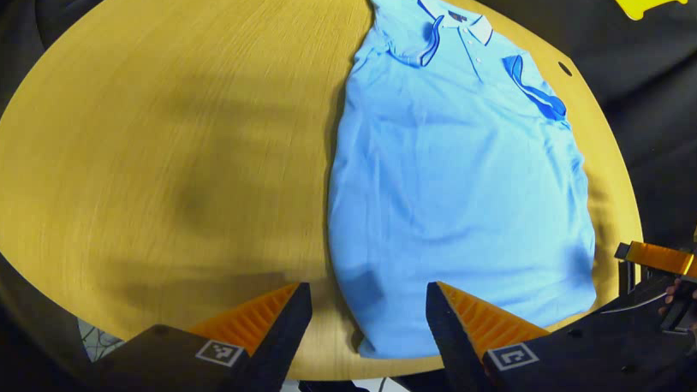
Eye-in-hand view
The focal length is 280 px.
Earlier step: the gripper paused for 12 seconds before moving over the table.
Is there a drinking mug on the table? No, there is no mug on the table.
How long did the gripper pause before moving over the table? It paused for 12 seconds.
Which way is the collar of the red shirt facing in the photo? The shirt is light blue, not red, and its collar is toward the top of the photo.
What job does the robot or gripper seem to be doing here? Folding a piece of clothing
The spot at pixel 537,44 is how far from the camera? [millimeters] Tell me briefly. That's 459 millimeters.
